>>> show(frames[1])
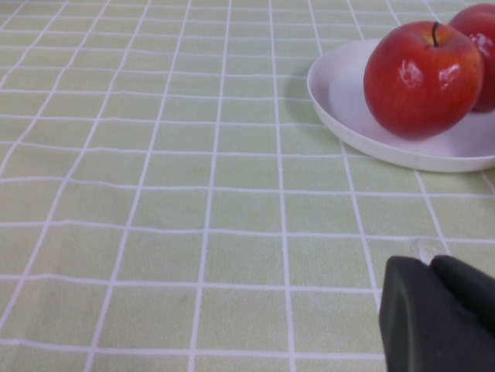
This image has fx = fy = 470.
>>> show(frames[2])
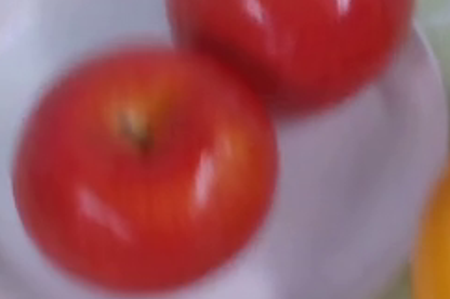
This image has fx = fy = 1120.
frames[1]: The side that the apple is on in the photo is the right.
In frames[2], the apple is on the left.
